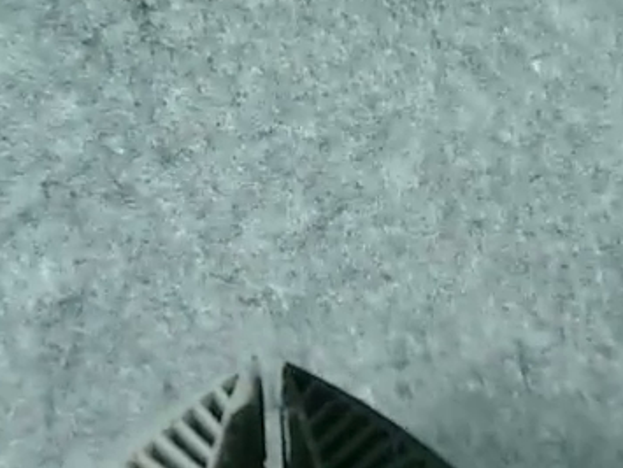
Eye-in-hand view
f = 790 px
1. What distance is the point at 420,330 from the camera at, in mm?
The point at 420,330 appears at a camera distance of 199 millimetres.
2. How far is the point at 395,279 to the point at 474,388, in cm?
The distance from the point at 395,279 to the point at 474,388 is 3.4 centimetres.
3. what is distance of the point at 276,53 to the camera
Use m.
The distance between the lens and the point at 276,53 is 0.211 metres.
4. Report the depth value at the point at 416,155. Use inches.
The point at 416,155 has a depth from the camera of 8.1 inches.
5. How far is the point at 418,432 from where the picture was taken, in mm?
The point at 418,432 is at a depth of 196 millimetres.
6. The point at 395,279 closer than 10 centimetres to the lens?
no
